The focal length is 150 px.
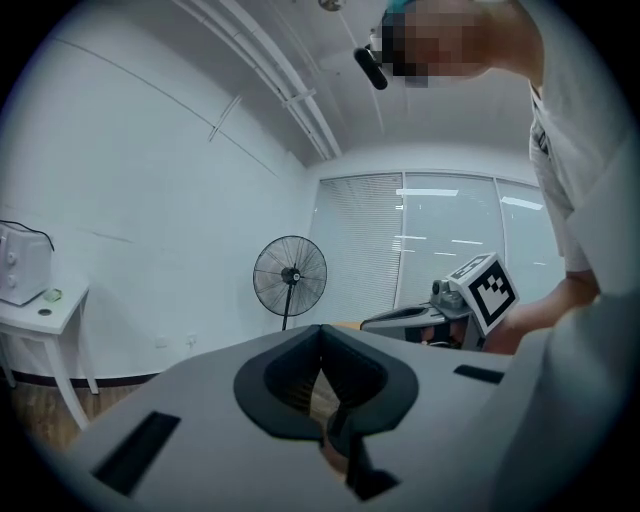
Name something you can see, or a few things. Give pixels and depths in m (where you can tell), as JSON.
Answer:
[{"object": "fan", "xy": [290, 278], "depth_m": 1.505}, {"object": "marker cube", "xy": [489, 288]}]

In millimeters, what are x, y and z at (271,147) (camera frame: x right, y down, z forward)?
(-618, -1331, 1613)

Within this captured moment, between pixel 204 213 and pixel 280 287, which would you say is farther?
pixel 280 287

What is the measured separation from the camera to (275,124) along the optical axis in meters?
1.592

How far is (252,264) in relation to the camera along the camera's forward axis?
1.582 meters

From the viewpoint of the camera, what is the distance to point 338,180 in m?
1.970

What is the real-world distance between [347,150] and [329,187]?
0.697 m

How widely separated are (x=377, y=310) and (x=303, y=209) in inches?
64.18

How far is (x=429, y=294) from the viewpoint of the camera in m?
1.294

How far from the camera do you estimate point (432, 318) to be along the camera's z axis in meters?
0.139

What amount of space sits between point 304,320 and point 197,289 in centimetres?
126.3

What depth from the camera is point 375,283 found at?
155.2 centimetres

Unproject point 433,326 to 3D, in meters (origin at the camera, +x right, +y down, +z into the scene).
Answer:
(0.125, 0.081, 0.136)

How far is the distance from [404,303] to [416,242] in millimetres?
648

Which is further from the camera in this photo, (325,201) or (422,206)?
(325,201)

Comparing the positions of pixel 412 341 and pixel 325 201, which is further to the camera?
pixel 325 201

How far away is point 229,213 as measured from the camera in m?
1.283

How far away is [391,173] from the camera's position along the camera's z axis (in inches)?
65.53
